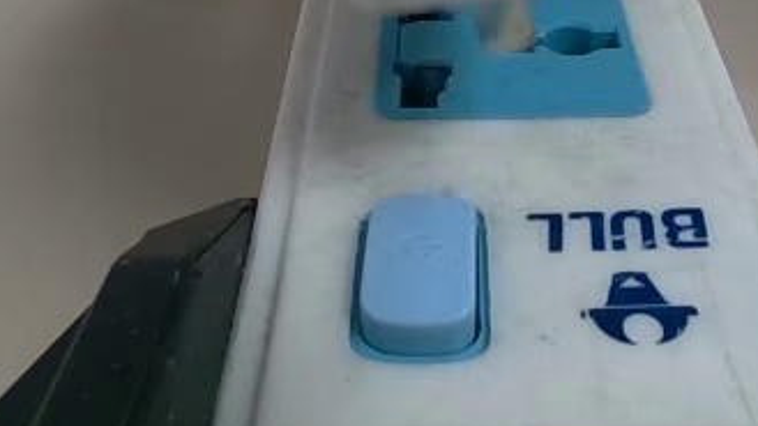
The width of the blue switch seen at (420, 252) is one centimetre.
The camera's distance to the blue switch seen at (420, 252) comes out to nine centimetres.
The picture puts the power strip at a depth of eight centimetres.
